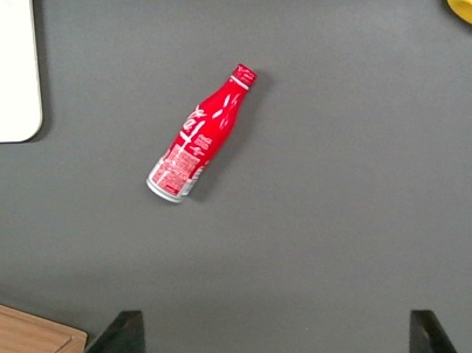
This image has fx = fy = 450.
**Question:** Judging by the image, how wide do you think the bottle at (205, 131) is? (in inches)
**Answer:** 2.0 in

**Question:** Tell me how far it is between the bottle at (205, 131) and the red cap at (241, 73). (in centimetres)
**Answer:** 8.3 cm

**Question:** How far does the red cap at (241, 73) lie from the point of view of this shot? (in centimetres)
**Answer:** 54.0 cm

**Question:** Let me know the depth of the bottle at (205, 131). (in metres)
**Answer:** 0.531 m

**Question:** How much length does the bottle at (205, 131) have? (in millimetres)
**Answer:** 187 mm

